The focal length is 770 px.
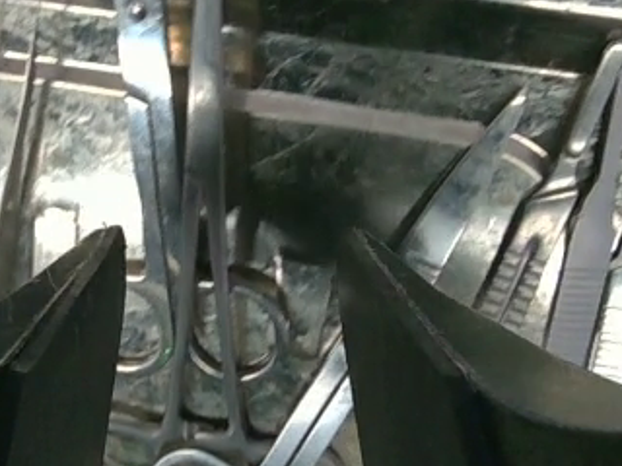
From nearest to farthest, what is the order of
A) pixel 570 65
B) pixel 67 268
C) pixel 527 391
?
1. pixel 527 391
2. pixel 67 268
3. pixel 570 65

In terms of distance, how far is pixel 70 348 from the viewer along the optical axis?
0.324 ft

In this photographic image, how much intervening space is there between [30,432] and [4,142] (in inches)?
4.20

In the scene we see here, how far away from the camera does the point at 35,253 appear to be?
0.179 m

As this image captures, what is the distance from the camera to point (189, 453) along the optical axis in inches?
7.54

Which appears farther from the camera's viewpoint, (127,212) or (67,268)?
(127,212)

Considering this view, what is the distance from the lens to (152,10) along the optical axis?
151 millimetres

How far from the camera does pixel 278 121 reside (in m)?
0.160

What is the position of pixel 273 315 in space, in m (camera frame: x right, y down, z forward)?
(-0.009, 0.018, 0.176)

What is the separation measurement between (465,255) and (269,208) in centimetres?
4.3

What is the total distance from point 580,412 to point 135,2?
0.393 feet

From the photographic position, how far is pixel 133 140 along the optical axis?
6.49 inches

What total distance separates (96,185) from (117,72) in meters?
0.027

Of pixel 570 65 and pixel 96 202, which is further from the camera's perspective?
pixel 96 202

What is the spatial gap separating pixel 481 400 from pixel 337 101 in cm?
9.7

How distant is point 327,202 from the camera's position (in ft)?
0.542

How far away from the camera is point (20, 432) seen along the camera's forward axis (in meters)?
0.077

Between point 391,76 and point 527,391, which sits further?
point 391,76

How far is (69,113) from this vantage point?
165 millimetres

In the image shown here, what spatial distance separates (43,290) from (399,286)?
5.0cm

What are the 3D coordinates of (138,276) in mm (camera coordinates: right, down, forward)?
(-40, 10, 177)

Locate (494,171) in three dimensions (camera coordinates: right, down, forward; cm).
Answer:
(3.7, -1.3, 15.9)

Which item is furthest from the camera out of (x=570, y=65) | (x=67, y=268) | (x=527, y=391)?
(x=570, y=65)
